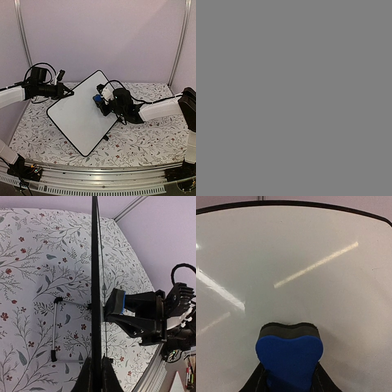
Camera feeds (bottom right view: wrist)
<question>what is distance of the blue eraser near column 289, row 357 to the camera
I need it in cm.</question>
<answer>6.9 centimeters</answer>
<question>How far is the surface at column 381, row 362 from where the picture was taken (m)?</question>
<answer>0.125 meters</answer>
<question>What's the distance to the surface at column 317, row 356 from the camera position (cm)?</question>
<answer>7.0 centimeters</answer>
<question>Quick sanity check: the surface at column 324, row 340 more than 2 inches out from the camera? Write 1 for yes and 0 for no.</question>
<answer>1</answer>
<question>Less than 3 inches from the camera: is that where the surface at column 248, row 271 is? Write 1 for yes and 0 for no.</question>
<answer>0</answer>
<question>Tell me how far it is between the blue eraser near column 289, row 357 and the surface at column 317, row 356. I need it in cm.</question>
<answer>1.5 centimeters</answer>
